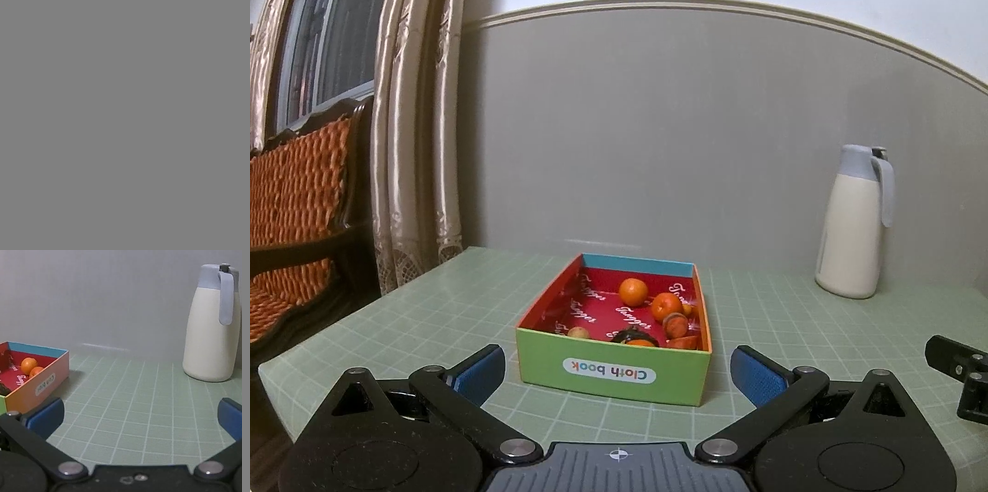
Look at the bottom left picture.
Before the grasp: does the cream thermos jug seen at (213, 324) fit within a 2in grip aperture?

nope

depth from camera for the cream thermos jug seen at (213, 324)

Around 48.8cm.

